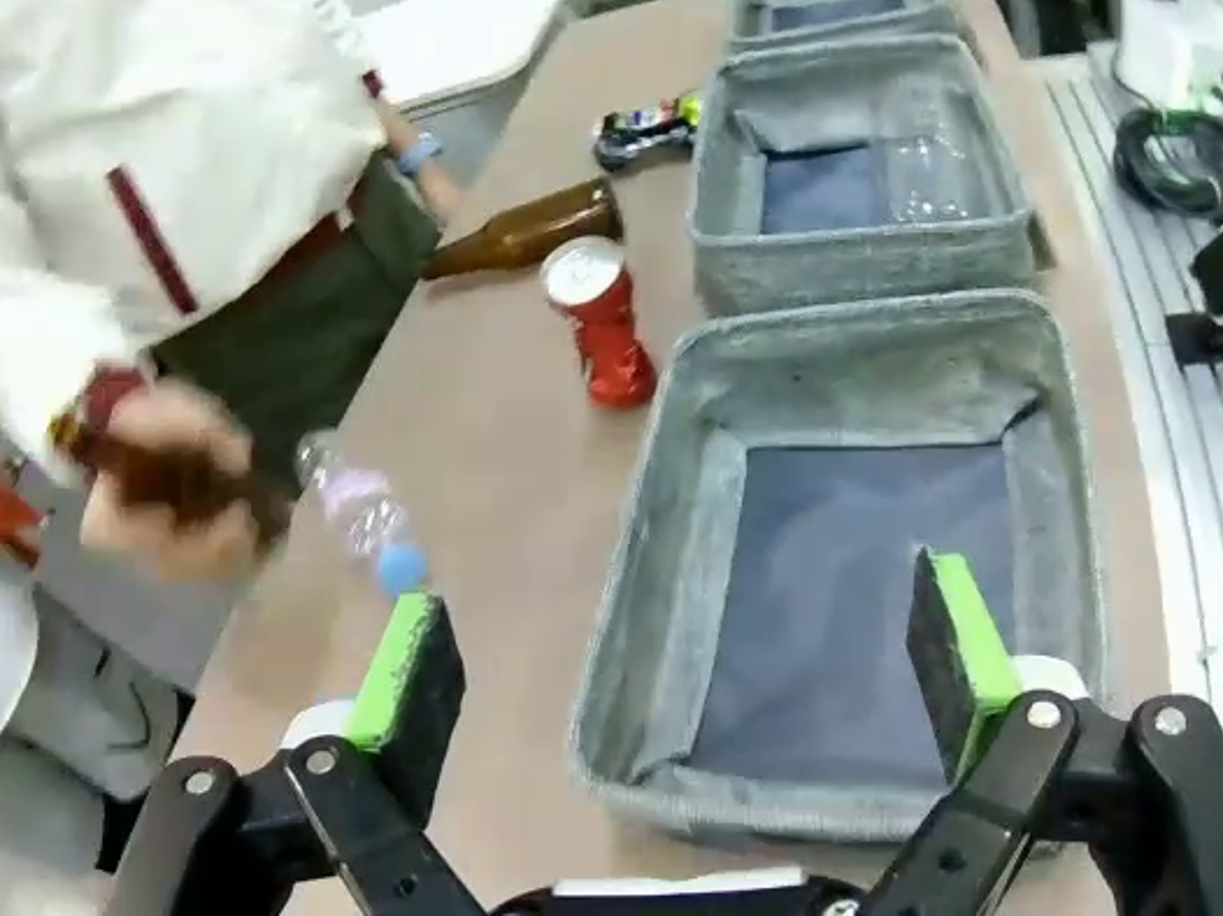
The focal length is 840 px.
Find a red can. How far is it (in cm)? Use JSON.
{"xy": [589, 287], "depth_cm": 50.3}
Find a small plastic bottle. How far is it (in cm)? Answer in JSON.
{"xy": [361, 510], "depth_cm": 54.7}
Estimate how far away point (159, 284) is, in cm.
64.9
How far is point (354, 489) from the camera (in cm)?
55.3
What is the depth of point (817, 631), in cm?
40.3
